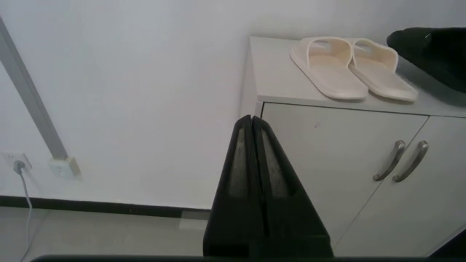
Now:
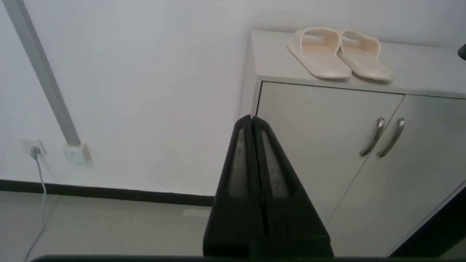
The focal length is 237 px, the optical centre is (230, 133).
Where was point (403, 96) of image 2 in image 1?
[427, 117]
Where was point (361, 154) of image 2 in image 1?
[375, 179]
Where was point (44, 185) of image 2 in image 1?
[29, 199]
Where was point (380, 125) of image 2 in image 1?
[399, 148]
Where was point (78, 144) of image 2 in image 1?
[65, 158]
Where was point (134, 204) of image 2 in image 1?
[127, 218]
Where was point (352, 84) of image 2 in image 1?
[368, 104]
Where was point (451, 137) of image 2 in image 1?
out of view
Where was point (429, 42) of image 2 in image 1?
hidden
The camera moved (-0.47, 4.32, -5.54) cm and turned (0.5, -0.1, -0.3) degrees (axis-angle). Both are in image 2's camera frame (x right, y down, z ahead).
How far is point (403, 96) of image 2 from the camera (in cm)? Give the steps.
Match in image 1: (427, 117)
Lens distortion: small
Corrected for the turn = (427, 117) rotated by (-0.5, 0.1, 0.3) degrees = (428, 120)
Disparity in x = 428 − 403 = 25 px
Pixels from centre = 428 − 230 = 198 px
Depth = (focal length × move right − pixels from centre × move ahead) ÷ disparity = (237 × (-0.47) − 198 × (-5.54)) ÷ 25 = (-111.39 − (-1096.92)) ÷ 25 = 985.53 ÷ 25 = 39.4 cm
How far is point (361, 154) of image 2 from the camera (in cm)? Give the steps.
Match in image 1: (375, 179)
Lens distortion: small
Corrected for the turn = (375, 179) rotated by (-0.5, 0.1, 0.3) degrees = (376, 182)
Disparity in y = 182 − 154 = 28 px
Pixels from centre = 182 − 133 = 49 px
Depth = (focal length × move down − pixels from centre × move ahead) ÷ disparity = (237 × 4.32 − 49 × (-5.54)) ÷ 28 = (1023.84 − (-271.46)) ÷ 28 = 1295.3 ÷ 28 = 46.3 cm
